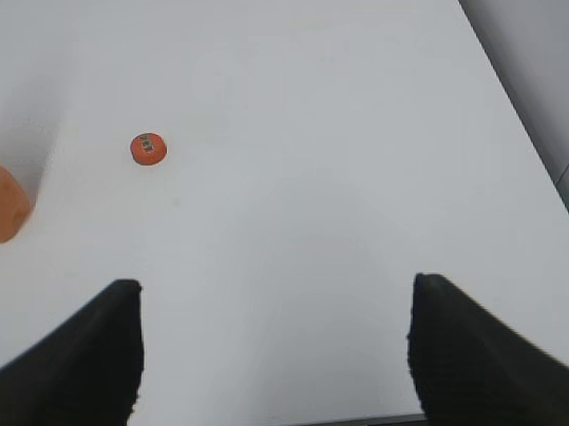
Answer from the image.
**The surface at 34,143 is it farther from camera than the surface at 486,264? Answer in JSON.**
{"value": true}

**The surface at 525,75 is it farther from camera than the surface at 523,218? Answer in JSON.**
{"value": true}

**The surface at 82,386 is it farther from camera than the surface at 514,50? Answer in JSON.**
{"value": false}

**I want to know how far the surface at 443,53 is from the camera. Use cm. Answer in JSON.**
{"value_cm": 55.7}

